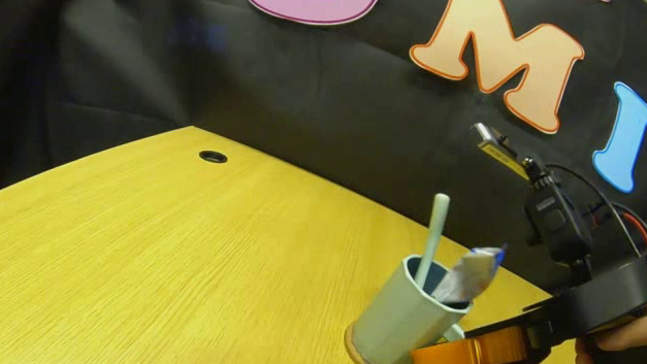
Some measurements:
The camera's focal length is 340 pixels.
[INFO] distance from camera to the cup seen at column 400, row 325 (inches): 10
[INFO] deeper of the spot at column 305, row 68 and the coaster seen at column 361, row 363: spot at column 305, row 68
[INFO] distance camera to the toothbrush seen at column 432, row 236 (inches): 11
